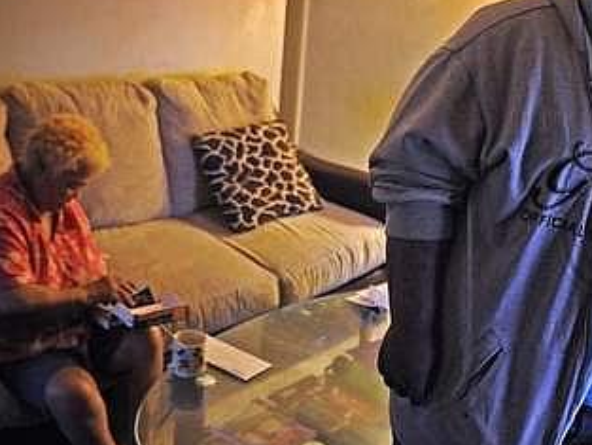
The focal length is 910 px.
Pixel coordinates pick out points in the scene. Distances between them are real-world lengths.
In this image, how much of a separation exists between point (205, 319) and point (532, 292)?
58.3 inches

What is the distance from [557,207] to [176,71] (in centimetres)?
240

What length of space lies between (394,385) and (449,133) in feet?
1.15

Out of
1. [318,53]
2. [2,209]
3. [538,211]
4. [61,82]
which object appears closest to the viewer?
[538,211]

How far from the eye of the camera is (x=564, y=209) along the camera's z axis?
1.09m

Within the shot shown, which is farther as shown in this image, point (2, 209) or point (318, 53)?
point (318, 53)

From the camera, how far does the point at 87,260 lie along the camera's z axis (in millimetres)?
2195

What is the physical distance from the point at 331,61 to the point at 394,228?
349 centimetres

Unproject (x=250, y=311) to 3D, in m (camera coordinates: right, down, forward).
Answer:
(-0.13, 0.25, 2.60)

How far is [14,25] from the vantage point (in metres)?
2.82

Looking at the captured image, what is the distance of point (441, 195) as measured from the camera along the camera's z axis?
3.73 ft

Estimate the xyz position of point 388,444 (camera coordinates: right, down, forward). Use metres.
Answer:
(0.19, 0.45, 1.88)

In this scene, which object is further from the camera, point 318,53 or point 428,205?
point 318,53

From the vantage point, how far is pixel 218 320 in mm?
2518

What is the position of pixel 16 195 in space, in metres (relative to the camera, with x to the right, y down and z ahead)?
(-0.61, -0.06, 2.02)

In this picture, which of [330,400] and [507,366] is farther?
[330,400]

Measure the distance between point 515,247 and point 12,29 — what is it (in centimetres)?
215

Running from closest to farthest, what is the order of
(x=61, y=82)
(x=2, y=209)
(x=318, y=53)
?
(x=2, y=209) < (x=61, y=82) < (x=318, y=53)

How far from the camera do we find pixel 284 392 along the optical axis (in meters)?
2.03

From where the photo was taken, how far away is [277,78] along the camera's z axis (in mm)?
3697

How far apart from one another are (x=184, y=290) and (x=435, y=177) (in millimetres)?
1463

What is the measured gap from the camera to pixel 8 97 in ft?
8.86

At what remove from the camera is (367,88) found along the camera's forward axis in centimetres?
446
